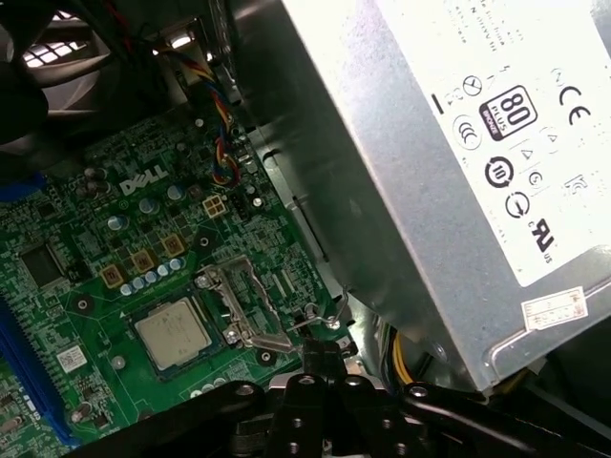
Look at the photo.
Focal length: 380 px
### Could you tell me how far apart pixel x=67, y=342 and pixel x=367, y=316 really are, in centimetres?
About 17.4cm.

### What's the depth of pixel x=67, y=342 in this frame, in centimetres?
About 20.9cm.

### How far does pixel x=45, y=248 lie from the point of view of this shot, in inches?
About 8.0in.

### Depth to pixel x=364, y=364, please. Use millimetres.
About 229mm.

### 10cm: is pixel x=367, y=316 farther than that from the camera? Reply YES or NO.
YES.

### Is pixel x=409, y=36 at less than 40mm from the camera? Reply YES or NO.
NO.

